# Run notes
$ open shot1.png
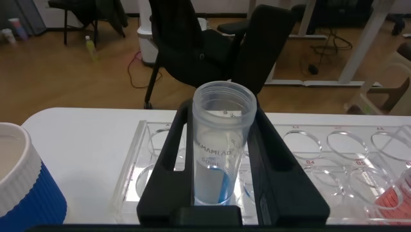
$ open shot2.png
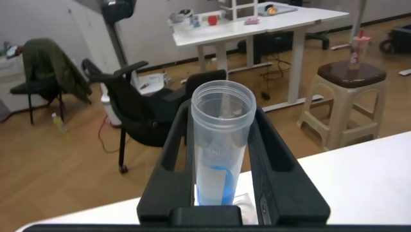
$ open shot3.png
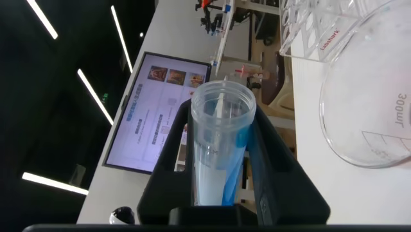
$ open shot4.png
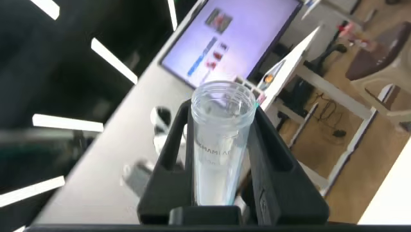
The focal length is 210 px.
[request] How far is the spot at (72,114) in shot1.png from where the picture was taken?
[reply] About 29.3cm
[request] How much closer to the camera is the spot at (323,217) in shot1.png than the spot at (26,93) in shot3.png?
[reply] 329.9cm
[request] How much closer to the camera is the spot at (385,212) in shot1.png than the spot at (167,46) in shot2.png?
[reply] 280.4cm
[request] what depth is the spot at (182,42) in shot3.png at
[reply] About 398.9cm
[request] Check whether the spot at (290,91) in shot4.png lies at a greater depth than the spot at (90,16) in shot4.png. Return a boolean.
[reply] False
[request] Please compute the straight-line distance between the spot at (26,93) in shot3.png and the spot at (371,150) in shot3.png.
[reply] About 441.8cm
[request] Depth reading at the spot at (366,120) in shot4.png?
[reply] About 148.6cm
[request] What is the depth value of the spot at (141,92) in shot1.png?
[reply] About 154.4cm
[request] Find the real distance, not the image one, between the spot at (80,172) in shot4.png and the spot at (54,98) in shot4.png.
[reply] About 164.6cm
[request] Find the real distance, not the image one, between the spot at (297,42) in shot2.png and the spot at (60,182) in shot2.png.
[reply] About 197.8cm
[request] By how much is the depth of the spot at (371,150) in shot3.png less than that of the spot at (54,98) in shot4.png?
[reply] 358.8cm
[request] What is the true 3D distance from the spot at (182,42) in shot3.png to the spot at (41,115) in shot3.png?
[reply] About 288.3cm
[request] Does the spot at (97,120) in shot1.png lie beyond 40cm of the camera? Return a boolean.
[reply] False
